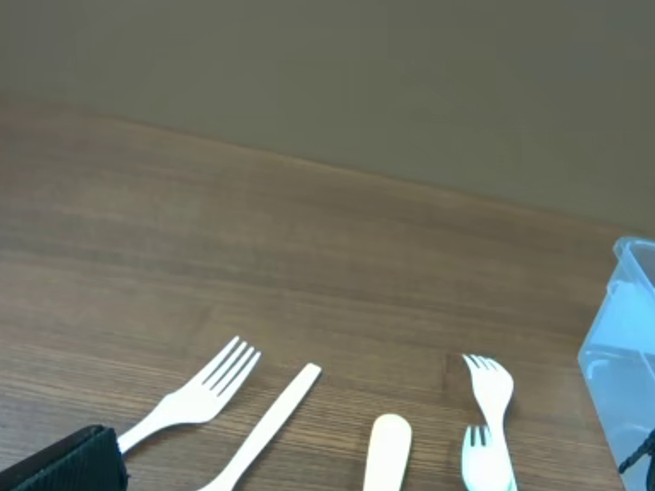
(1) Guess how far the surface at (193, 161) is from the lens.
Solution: 55.8 cm.
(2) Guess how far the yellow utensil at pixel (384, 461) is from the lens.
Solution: 29.2 cm.
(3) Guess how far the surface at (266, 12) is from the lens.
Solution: 53.5 cm.
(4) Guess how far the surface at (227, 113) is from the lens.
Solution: 59.3 cm.
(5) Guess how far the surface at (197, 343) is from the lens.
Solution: 35.0 cm.
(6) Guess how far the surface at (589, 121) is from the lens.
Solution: 55.3 cm.
